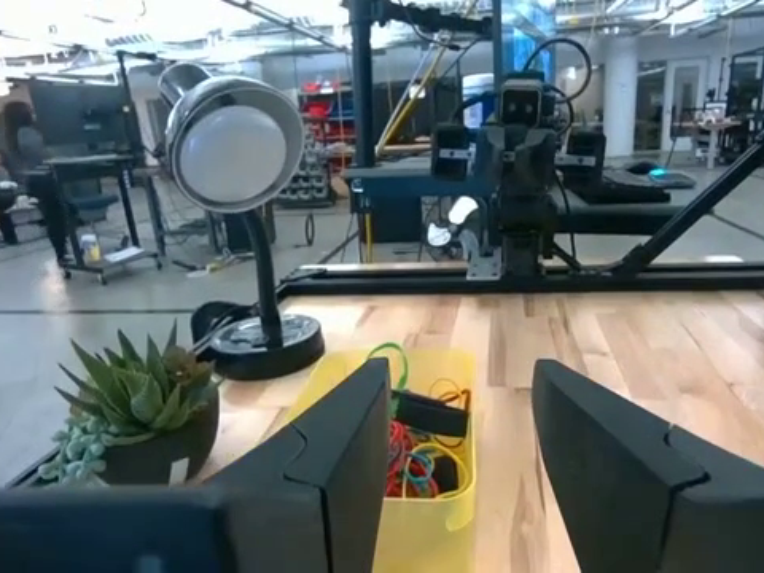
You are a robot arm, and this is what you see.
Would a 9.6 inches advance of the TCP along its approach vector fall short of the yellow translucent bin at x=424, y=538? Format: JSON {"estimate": false}
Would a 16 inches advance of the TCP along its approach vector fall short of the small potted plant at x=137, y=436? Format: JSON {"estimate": false}
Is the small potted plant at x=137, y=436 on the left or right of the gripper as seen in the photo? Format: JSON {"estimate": "left"}
